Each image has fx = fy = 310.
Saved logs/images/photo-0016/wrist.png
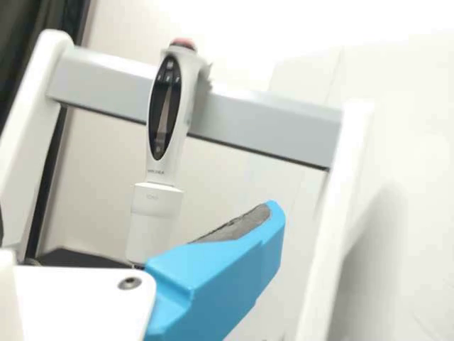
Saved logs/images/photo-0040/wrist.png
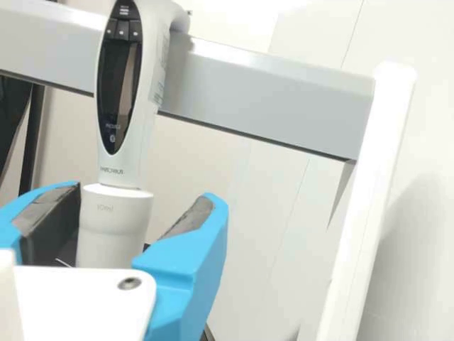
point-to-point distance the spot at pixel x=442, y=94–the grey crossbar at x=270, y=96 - 12.9 centimeters
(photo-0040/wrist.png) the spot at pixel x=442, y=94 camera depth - 21.9 centimeters
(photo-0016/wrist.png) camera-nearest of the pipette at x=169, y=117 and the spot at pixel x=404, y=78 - The pipette at x=169, y=117
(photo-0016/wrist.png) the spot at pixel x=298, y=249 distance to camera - 36.7 centimeters
